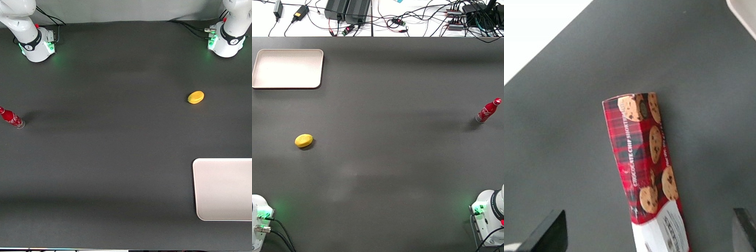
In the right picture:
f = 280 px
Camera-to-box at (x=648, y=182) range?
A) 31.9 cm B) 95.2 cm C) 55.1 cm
A)
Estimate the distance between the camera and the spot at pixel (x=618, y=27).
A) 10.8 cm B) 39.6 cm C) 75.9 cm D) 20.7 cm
B)
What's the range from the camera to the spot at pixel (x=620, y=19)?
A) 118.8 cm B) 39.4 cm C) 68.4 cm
B)
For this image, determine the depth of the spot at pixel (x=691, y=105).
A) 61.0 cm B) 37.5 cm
B)
